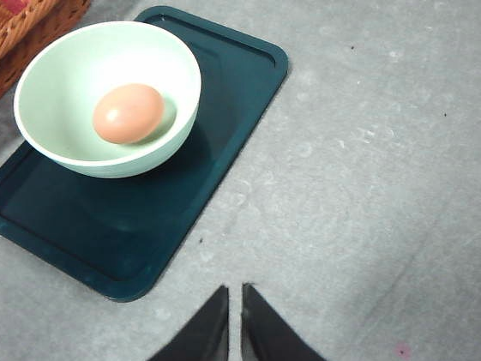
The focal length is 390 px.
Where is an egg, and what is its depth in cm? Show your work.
Pixel: (129, 111)
Opposite edges: (97, 132), (160, 94)
Span in the image = sqrt((160 - 97)^2 + (132 - 94)^2) = 74 px
Actual span ≈ 5.6 cm
Depth = focal length * actual span / span in the image = 390 * 5.6 / 74 = 29.5 cm
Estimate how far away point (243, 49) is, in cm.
37.1
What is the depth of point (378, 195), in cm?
30.8
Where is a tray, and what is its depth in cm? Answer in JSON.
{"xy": [111, 233], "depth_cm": 29.7}
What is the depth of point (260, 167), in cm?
32.1
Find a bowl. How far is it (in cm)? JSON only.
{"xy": [100, 57], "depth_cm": 31.9}
